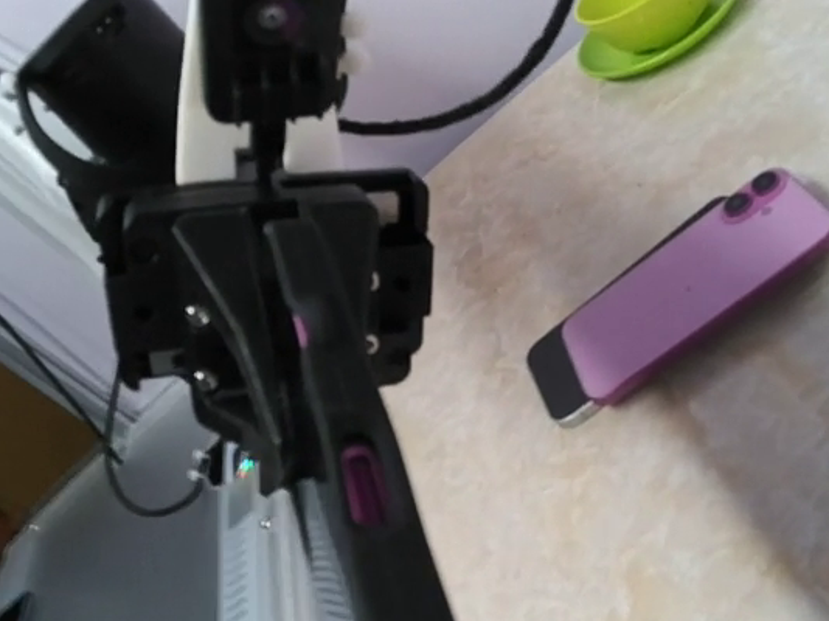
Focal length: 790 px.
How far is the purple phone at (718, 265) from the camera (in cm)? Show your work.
Real size ≈ 14.6 cm
Opposite edges: (575, 369), (814, 197)
Size in pixels = √((814 − 575)² + (369 − 197)²) = 294 px
Distance = focal length × real size / size in pixels = 790 × 14.6 / 294 = 39.2 cm
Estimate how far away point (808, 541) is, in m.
0.278
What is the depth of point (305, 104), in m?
0.204
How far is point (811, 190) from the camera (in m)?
0.388
